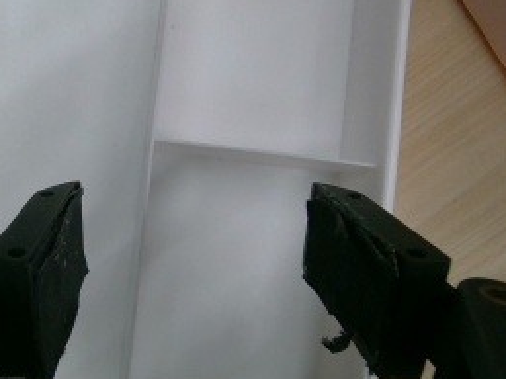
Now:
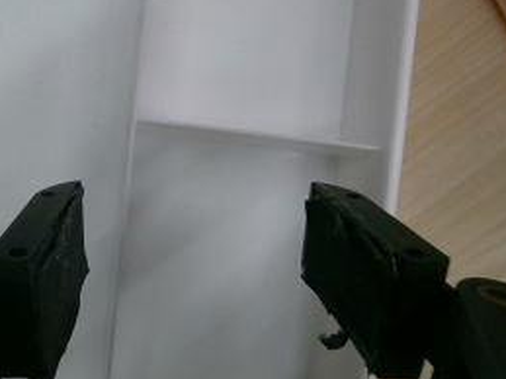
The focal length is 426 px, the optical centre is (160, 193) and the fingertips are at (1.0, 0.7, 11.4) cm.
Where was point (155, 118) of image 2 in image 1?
[172, 137]
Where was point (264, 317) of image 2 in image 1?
[271, 323]
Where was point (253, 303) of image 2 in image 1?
[260, 310]
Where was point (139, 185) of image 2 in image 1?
[156, 200]
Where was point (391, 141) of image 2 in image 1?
[386, 159]
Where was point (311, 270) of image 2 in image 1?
[312, 270]
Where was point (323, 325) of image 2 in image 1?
[327, 330]
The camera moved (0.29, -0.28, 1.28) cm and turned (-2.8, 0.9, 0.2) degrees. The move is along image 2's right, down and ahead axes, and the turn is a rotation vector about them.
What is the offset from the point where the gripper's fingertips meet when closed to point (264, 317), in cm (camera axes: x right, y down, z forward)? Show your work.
Match in image 1: (271, 323)
Lens distortion: small
Without the rotation = (271, 323) rotated by (2.8, -0.9, -0.2) degrees = (263, 300)
Disparity in y = 300 − 317 = -17 px
Pixels from centre = 300 − 193 = 107 px
Depth = (focal length × move down − pixels from centre × move ahead) / disparity = (426 × (-0.28) − 107 × 1.28) / (-17) = (-119.28 − 136.96) / (-17) = -256.24 / (-17) = 15.1 cm
Right of the camera = (x − centre x) × depth / focal length = (264 − 160) × 15.1 / 426 = 3.7 cm
Down from the camera = (y − centre y) × depth / focal length = (317 − 193) × 15.1 / 426 = 4.4 cm
From the fingertips = (right, down, depth) − fingertips = (3.7, 4.4, 15.1) − (1.0, 0.7, 11.4) = (2.7, 3.7, 3.7) cm
Is that point where the fingertips would close? no
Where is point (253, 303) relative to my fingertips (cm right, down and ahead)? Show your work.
Match in image 1: (260, 310)
Lens distortion: small
Without the rotation = (260, 310) rotated by (2.8, -0.9, -0.2) degrees = (252, 287)
Disparity in y = 287 − 303 = -16 px
Pixels from centre = 287 − 193 = 94 px
Depth = (focal length × move down − pixels from centre × move ahead) / disparity = (426 × (-0.28) − 94 × 1.28) / (-16) = (-119.28 − 120.32) / (-16) = -239.6 / (-16) = 15.0 cm
Right of the camera = (x − centre x) × depth / focal length = (253 − 160) × 15.0 / 426 = 3.3 cm
Down from the camera = (y − centre y) × depth / focal length = (303 − 193) × 15.0 / 426 = 3.9 cm
From the fingertips = (right, down, depth) − fingertips = (3.3, 3.9, 15.0) − (1.0, 0.7, 11.4) = (2.3, 3.2, 3.6) cm
Is that point where the fingertips would close? no
